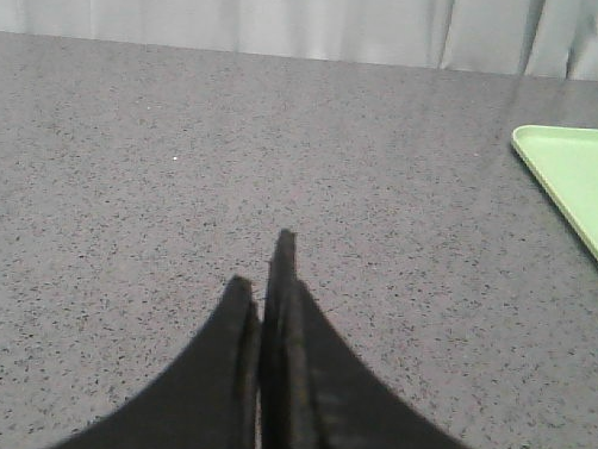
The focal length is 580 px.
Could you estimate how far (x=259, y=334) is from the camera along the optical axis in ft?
0.382

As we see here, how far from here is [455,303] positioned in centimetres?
38.9

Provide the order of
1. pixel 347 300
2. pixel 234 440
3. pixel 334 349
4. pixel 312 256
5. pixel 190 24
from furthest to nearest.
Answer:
1. pixel 190 24
2. pixel 312 256
3. pixel 347 300
4. pixel 334 349
5. pixel 234 440

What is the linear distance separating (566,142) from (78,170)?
46.5 cm

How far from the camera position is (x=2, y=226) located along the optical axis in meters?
0.400

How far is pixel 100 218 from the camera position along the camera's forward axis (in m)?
0.419

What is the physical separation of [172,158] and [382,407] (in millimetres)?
446

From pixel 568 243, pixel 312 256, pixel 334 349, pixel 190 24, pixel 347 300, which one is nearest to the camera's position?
pixel 334 349

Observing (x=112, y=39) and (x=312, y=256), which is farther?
(x=112, y=39)

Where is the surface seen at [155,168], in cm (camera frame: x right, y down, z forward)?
(-12.0, -4.7, 48.3)

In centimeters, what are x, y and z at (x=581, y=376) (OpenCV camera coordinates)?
(16.1, 8.7, 35.1)

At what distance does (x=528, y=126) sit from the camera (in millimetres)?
591

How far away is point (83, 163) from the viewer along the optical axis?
0.476 metres

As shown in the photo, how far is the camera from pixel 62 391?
0.987 ft

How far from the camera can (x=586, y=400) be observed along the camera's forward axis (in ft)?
1.106

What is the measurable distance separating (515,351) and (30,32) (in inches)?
25.80

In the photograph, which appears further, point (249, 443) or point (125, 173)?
point (125, 173)

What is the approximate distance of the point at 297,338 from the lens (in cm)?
9.4

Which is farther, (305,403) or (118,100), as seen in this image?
(118,100)

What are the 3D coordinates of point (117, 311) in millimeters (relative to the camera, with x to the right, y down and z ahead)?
(-108, 52, 349)

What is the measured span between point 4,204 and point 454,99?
0.484 m

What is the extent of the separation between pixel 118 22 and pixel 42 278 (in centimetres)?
44.2

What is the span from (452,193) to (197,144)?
0.227m
